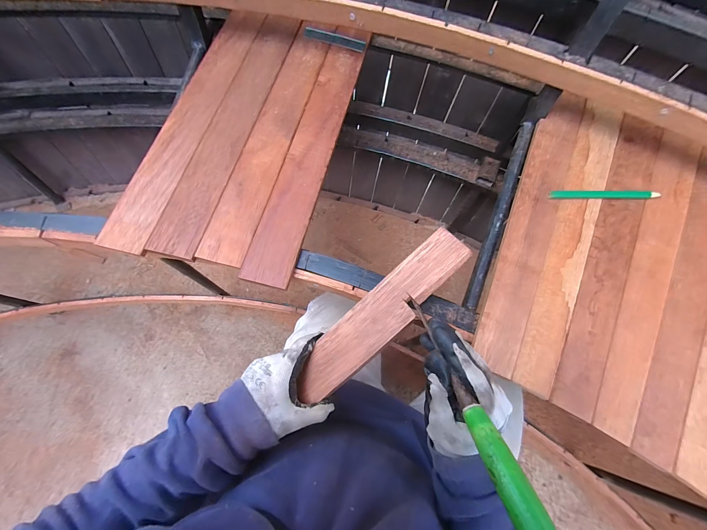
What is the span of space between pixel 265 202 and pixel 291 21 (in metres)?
0.394

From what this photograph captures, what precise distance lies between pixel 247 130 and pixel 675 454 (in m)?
0.686

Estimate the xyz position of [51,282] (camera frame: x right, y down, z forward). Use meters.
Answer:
(-0.828, 0.048, 0.812)

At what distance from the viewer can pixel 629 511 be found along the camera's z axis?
61.5 cm

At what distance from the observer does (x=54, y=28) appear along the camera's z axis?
636 millimetres

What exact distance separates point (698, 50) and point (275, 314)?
3.048ft

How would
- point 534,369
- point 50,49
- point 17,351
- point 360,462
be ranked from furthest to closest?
point 17,351 > point 50,49 > point 534,369 > point 360,462

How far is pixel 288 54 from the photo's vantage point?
523mm

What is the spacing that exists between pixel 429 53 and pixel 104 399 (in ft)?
3.516

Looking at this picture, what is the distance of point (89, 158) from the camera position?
2.760 ft

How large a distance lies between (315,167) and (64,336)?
0.849m

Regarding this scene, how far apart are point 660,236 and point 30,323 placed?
133.4 centimetres

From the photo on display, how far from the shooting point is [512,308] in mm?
383

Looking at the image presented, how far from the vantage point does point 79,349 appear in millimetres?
776

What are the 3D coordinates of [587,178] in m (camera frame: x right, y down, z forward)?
(0.362, -0.134, 0.458)

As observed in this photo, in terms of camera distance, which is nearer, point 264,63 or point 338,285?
point 338,285

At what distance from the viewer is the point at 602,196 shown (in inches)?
17.54

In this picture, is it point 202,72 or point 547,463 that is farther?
point 547,463

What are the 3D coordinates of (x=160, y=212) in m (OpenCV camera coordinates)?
(-0.266, -0.073, 0.409)

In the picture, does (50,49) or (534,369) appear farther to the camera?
(50,49)

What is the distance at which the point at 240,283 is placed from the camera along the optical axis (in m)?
0.841

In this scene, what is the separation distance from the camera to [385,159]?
81.8cm

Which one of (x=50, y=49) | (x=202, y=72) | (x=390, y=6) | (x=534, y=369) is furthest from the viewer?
(x=50, y=49)
